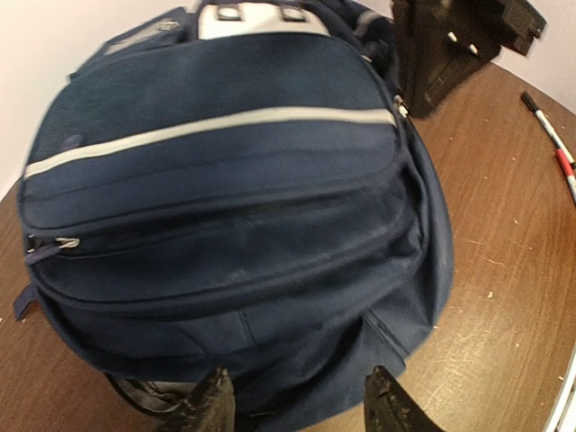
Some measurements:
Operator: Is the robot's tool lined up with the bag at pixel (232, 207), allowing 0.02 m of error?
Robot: no
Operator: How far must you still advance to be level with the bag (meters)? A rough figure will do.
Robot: About 0.06 m, forward only.
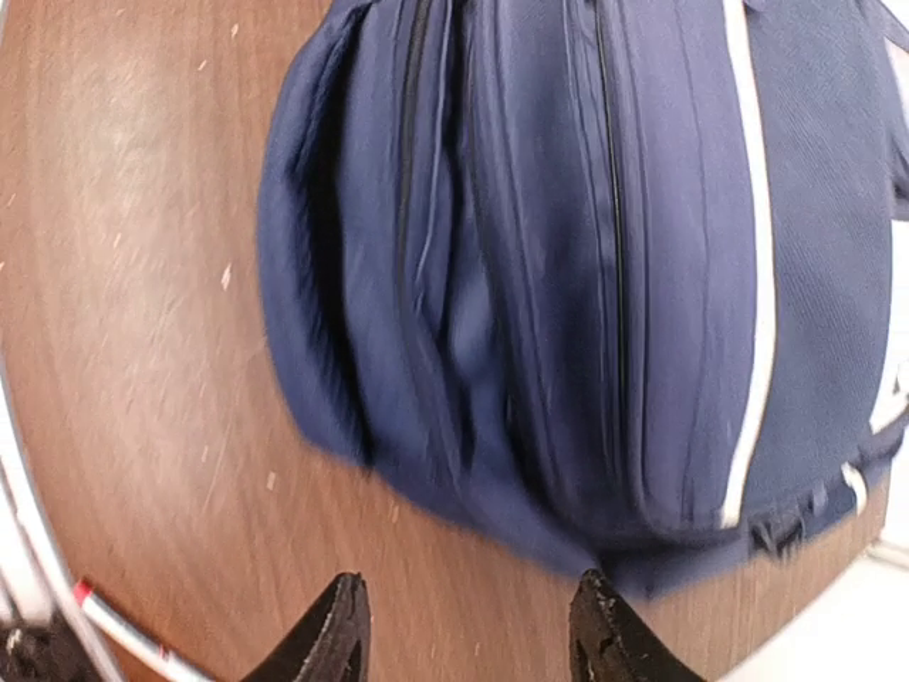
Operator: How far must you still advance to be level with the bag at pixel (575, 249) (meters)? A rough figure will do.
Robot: About 0.06 m, forward only.
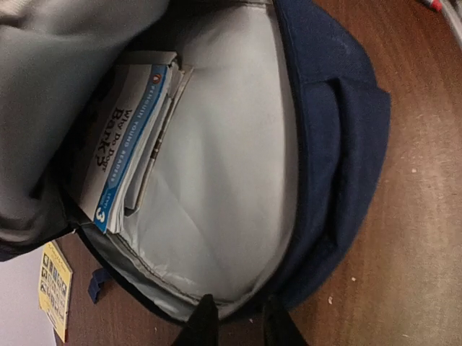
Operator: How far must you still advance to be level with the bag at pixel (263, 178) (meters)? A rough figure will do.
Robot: About 0.08 m, forward only.
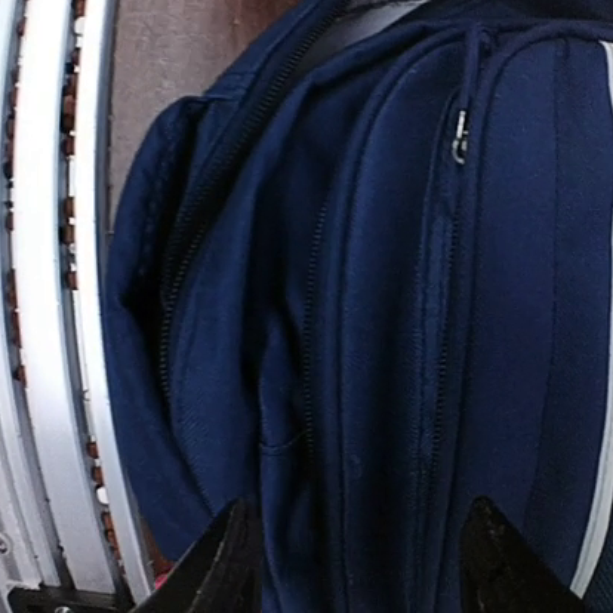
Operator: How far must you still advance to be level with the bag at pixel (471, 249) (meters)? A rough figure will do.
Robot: About 0.06 m, forward only.
